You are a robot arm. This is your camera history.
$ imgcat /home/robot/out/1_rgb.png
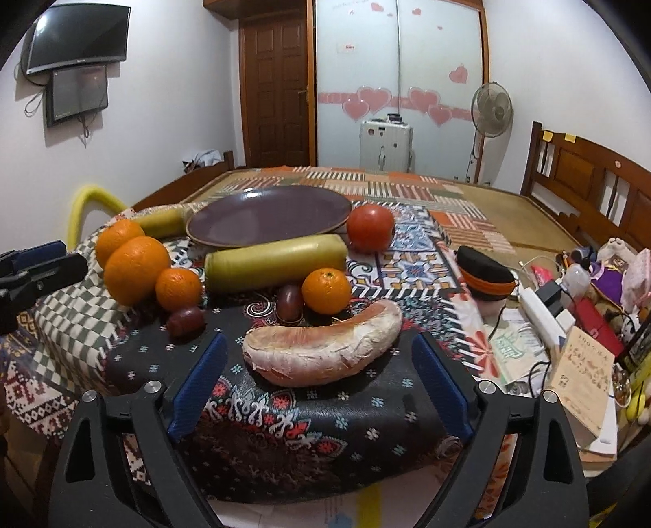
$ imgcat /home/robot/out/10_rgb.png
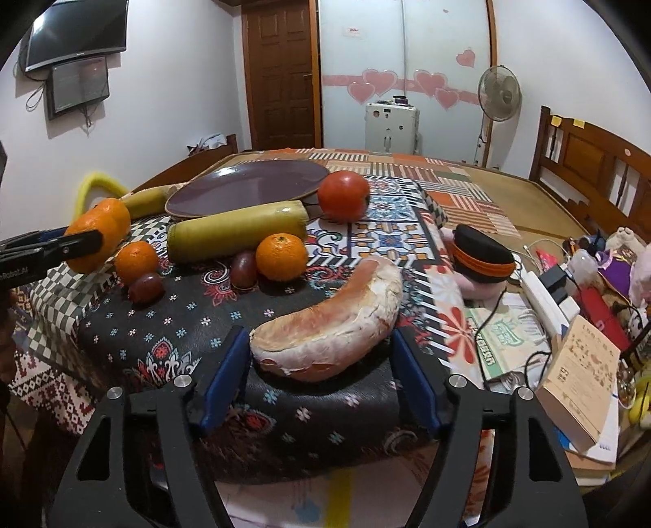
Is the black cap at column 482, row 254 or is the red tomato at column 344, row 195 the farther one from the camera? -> the black cap
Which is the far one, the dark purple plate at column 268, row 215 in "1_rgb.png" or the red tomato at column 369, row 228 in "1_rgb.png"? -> the dark purple plate
